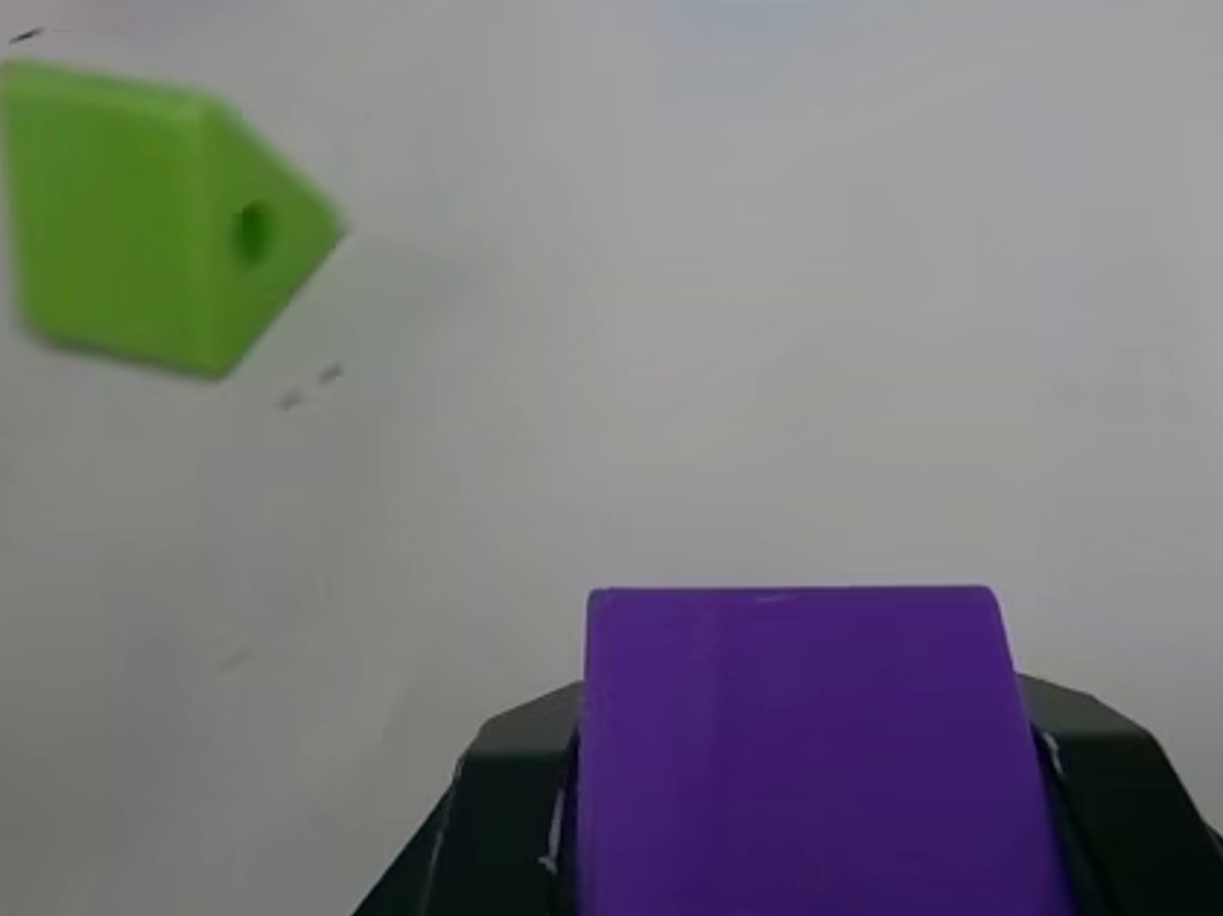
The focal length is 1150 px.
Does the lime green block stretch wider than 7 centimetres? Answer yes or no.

no

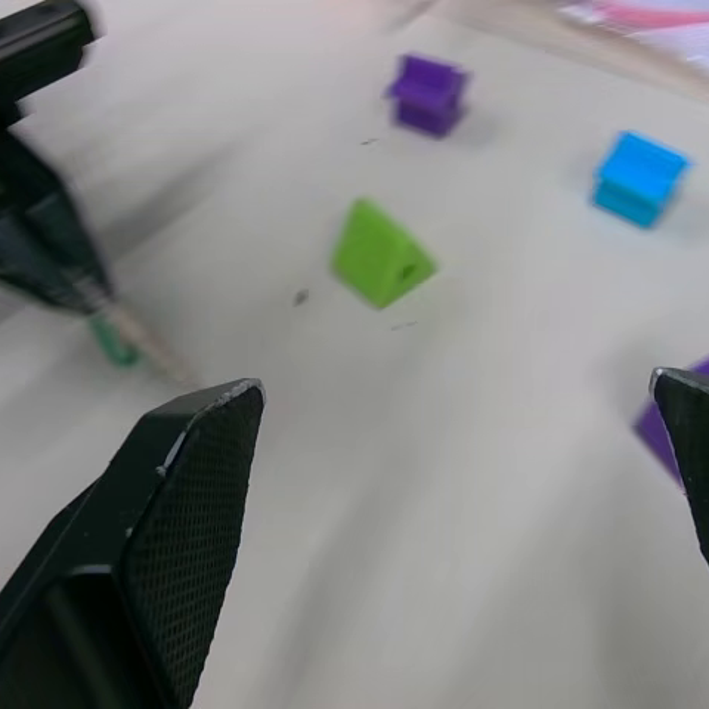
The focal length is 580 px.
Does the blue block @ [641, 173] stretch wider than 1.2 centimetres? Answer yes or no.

yes

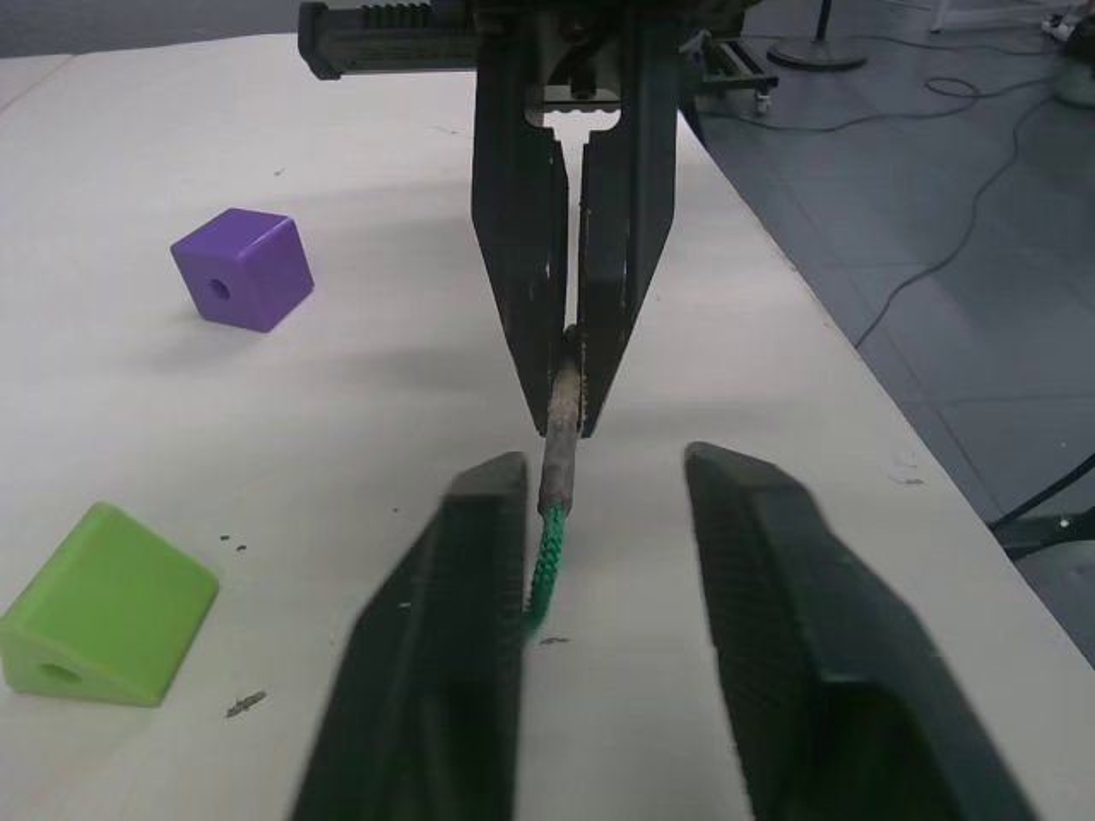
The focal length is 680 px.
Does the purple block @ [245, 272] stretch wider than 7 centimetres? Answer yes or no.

no

